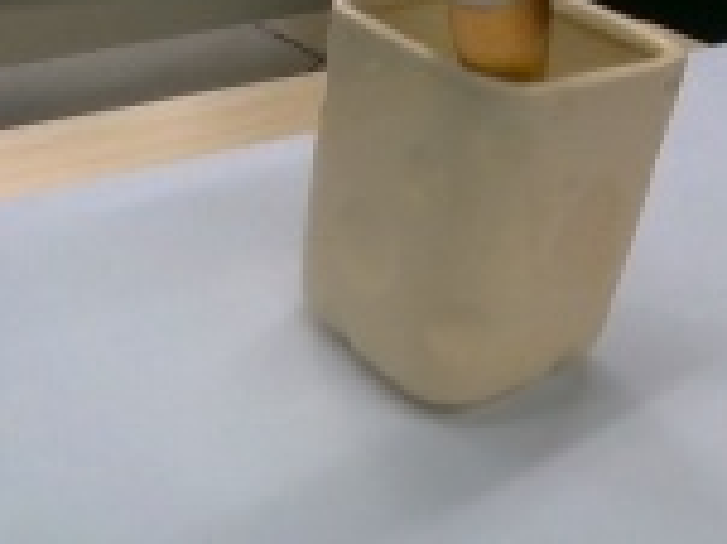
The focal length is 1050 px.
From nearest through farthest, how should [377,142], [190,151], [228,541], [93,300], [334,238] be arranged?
[228,541]
[377,142]
[334,238]
[93,300]
[190,151]

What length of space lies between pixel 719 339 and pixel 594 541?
124 millimetres

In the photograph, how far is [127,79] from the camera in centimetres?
188.5

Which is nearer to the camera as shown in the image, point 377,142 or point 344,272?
point 377,142

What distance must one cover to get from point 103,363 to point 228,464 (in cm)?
5.7

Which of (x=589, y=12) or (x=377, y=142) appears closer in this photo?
(x=377, y=142)

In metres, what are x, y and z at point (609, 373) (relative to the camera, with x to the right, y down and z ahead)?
(0.079, 0.033, 0.351)

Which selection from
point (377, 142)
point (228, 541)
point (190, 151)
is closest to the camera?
point (228, 541)

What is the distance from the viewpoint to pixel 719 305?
39.8 cm

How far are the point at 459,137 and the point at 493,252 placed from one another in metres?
0.035

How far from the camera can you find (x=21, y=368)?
1.013 ft

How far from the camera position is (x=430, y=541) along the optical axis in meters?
0.276

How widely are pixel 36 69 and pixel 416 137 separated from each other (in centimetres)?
162.3

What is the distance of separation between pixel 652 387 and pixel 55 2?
1.409 m

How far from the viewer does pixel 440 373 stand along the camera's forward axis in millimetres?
309

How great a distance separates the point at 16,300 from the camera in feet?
1.104

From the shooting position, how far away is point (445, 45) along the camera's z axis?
33.6 centimetres

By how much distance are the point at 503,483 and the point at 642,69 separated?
119mm

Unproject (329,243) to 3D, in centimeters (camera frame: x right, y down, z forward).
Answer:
(-1.1, -0.9, 32.2)

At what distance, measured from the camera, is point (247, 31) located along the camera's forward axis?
193.7 centimetres

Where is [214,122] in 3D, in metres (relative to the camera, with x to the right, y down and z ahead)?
(-0.076, -0.075, 0.520)

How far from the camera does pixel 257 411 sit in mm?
308

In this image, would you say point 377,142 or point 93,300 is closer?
point 377,142
